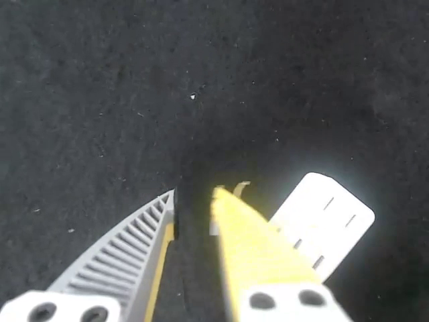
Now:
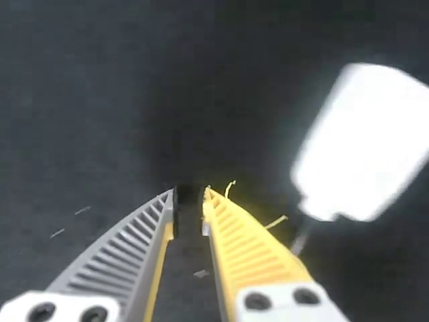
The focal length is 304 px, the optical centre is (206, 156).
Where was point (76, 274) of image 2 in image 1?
on the gripper
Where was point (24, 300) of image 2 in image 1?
on the gripper
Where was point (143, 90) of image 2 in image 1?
hidden
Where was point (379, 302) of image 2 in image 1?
out of view
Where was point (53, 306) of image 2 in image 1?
on the gripper
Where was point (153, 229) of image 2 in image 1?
on the gripper
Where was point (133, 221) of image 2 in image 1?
on the gripper
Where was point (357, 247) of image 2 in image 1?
out of view
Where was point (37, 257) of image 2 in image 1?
out of view
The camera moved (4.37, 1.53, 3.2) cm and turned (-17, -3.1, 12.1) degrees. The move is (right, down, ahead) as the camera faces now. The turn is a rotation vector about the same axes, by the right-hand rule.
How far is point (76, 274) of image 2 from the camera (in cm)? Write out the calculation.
In image 1: it moves with the camera, so can't triangulate
Estimated depth ≈ 8.2 cm
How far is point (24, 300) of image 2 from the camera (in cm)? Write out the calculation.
In image 1: it moves with the camera, so can't triangulate
Estimated depth ≈ 7.0 cm
